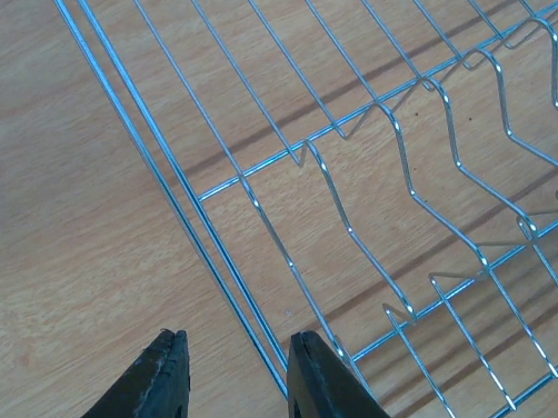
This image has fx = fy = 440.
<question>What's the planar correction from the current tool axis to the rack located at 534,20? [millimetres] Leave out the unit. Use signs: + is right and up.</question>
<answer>199, 55</answer>
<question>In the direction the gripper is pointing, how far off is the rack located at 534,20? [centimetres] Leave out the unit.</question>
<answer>25.0</answer>
